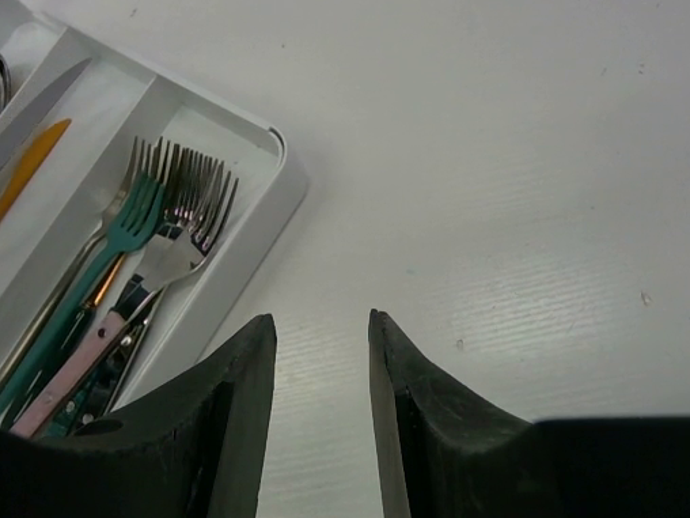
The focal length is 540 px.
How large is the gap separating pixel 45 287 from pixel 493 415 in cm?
30.5

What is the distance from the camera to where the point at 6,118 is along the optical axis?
325 mm

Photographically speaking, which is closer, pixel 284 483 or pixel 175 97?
pixel 284 483

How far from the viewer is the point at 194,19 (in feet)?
1.158

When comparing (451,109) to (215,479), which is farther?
(451,109)

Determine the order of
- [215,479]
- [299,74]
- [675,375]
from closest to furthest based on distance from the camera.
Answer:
1. [215,479]
2. [675,375]
3. [299,74]

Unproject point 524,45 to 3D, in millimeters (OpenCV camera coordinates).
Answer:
(102, -121, 303)

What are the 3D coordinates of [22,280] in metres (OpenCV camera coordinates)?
(-0.182, 0.012, 0.298)

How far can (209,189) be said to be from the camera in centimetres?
30.3

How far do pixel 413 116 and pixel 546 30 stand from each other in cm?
8.9

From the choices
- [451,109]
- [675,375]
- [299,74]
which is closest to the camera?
[675,375]

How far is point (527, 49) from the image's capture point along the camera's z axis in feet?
0.992

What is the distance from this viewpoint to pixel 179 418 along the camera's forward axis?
79 millimetres

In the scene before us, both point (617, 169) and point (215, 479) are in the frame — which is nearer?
point (215, 479)

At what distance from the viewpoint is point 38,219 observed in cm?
33.5

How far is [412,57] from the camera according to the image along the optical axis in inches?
12.41

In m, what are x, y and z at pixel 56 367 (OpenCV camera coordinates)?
(-0.163, 0.061, 0.299)

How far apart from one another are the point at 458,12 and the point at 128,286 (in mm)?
249

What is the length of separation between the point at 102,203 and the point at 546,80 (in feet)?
0.870

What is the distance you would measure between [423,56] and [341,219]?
0.109 metres

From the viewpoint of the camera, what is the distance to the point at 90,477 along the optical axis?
0.149 ft

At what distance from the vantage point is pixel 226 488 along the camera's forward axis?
0.085 m

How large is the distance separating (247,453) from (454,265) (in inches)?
7.71
